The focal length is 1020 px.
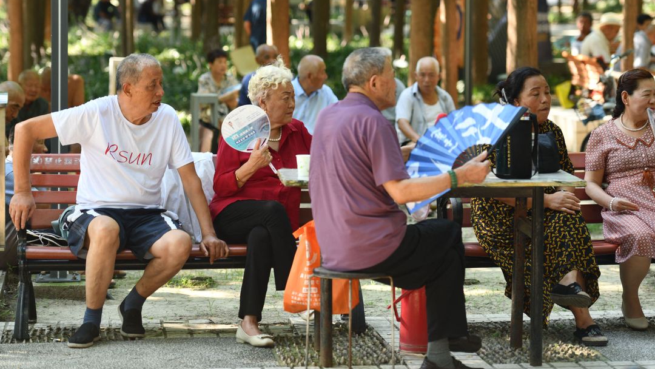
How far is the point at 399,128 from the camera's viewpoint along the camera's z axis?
951cm

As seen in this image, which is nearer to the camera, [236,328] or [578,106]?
[236,328]

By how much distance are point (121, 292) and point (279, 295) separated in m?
1.07

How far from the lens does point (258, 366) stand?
504 cm

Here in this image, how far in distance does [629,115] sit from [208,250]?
261cm

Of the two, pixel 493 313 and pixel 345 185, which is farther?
pixel 493 313

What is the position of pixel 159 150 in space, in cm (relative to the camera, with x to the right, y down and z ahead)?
(-91, -18, 559)

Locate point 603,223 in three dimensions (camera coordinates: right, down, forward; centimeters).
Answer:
(164, 23, 606)

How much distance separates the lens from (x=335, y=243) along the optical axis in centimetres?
459

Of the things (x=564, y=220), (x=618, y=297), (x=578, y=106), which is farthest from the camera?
(x=578, y=106)

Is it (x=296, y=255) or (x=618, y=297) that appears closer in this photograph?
(x=296, y=255)

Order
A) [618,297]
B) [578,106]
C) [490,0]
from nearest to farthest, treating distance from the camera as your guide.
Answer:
[618,297] → [578,106] → [490,0]

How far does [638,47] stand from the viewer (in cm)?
1523

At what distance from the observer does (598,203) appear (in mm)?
6020

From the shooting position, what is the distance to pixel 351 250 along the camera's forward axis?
4.55 meters

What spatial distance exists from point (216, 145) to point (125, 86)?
21.8 feet

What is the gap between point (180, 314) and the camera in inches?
249

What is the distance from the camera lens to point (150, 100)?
17.8 ft

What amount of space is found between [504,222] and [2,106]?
2.94 m

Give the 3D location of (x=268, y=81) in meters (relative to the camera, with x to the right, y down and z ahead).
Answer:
(-0.33, -0.57, 5.65)

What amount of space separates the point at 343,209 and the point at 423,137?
57cm

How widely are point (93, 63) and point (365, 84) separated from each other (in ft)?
57.3

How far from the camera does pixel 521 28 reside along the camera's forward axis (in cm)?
1063
